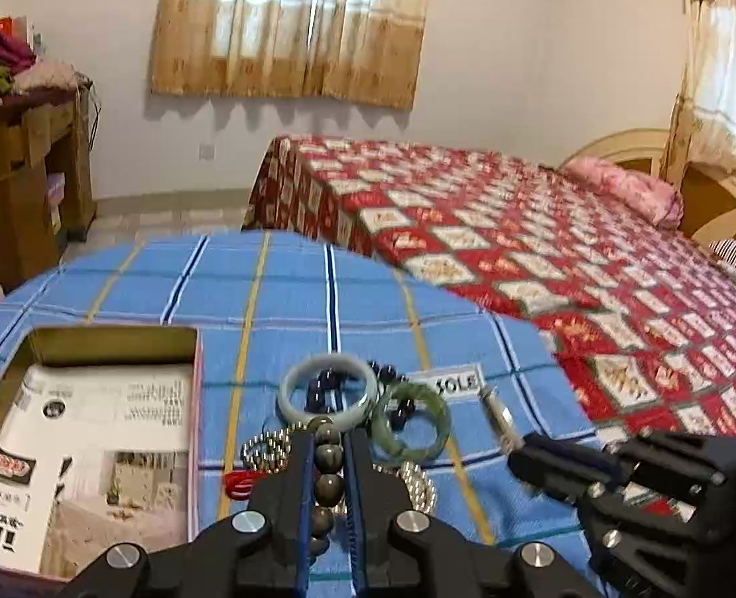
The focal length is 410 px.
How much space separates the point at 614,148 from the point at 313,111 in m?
1.79

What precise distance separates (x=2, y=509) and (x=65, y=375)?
0.13 metres

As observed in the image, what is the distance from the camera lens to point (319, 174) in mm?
943

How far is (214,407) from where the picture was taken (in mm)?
277

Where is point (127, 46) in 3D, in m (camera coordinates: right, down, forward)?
(-1.166, -1.344, 1.522)

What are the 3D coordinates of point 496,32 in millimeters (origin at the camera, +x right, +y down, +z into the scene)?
(887, -1763, 2173)

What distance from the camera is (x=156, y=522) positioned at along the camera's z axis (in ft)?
0.61

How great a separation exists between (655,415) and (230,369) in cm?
44.0

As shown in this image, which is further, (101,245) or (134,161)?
(134,161)

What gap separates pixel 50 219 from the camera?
3.621ft

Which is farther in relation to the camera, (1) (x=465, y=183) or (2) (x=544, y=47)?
(2) (x=544, y=47)

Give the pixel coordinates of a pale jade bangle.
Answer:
(328, 388)

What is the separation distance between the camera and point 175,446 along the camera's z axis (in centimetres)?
23.6

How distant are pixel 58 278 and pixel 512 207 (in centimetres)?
97.8

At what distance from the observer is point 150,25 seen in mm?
1515

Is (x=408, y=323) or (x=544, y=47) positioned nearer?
(x=408, y=323)

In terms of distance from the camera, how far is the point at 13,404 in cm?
20.5

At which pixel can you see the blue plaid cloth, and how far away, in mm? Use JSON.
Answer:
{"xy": [253, 291], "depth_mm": 406}

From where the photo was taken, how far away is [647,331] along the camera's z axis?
512mm
